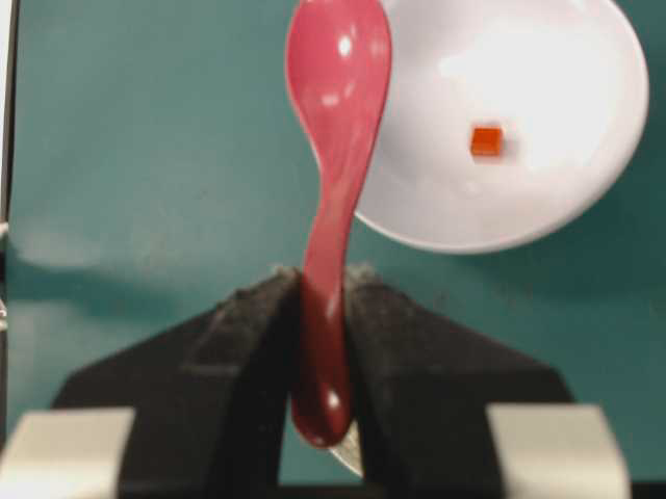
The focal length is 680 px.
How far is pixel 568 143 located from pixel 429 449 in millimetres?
313

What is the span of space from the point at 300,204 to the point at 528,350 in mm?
158

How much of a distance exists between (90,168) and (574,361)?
0.34 meters

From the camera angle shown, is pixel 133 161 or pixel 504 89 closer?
pixel 504 89

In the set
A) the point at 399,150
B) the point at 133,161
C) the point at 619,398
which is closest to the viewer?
the point at 619,398

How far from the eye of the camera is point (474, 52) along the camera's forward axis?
39.0 cm

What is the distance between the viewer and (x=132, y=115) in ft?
1.58

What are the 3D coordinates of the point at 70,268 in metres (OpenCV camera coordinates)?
(-0.174, 0.007, 0.455)

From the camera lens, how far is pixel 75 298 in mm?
445

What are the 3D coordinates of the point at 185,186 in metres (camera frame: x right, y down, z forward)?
(-0.094, -0.048, 0.444)

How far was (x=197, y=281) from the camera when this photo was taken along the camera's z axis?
1.370 feet

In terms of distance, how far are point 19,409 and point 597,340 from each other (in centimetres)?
35.0

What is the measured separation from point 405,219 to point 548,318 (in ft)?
0.29

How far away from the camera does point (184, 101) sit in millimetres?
470

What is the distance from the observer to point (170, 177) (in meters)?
0.45

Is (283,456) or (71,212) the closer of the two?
(283,456)

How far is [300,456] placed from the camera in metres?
0.36

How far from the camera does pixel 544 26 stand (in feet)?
1.19

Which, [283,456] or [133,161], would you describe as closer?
[283,456]

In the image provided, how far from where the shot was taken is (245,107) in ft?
1.48

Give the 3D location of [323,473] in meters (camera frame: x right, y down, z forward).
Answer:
(-0.003, 0.113, 0.356)

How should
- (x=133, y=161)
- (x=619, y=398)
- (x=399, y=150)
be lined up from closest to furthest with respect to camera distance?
(x=619, y=398) → (x=399, y=150) → (x=133, y=161)

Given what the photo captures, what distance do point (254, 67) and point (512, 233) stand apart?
0.774ft
